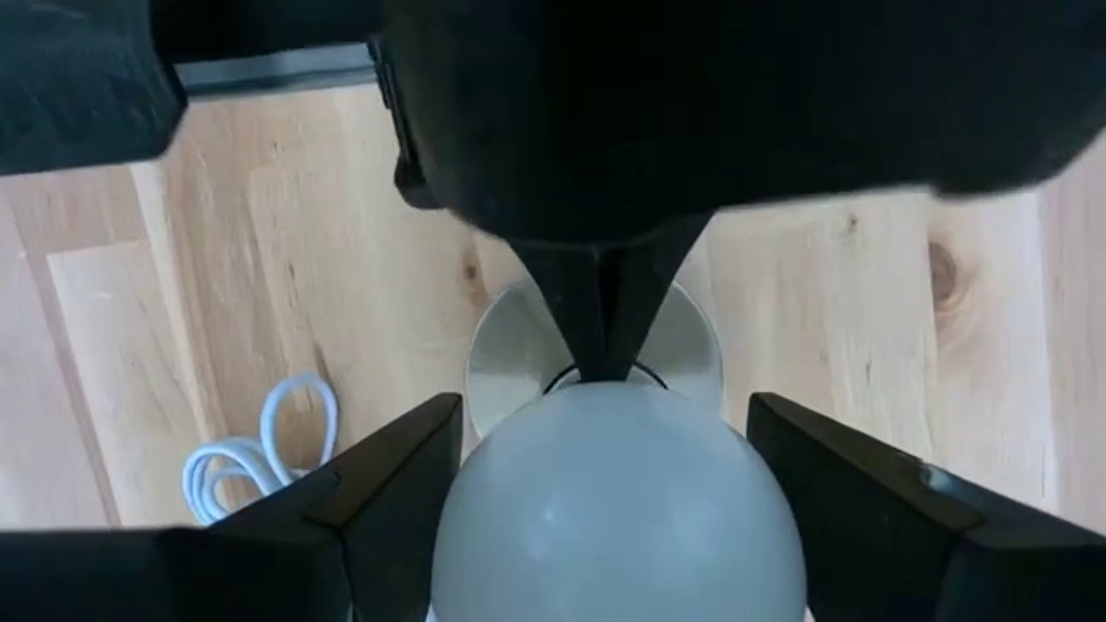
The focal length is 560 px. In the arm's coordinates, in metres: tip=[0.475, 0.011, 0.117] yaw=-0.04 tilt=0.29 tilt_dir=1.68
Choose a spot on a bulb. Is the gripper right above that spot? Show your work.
Bulb: at (619, 520)
Spot straight below the gripper: (613, 410)
Gap right in the picture ~ -0.001 m
Gap up in the picture ~ -0.006 m
Picture right, in the arm's axes = (cos(yaw), sin(yaw)) = (cos(-0.04), sin(-0.04)) = (0.999, -0.040)
Picture up, in the arm's axes = (-sin(yaw), cos(yaw)) = (0.040, 0.999)
Move = gap right * picture right + gap up * picture up = -0.001 * (0.999, -0.040) + (-0.006) * (0.040, 0.999) = (-0.001, -0.006) m
Goal = tip + move = (0.475, 0.011) + (-0.001, -0.006) = (0.474, 0.005) m
Distance to move = sqrt((-0.001)**2 + (-0.006)**2) = 0.006 m
Lined up (within 0.02 m)? 0.006 < 0.02, so yes
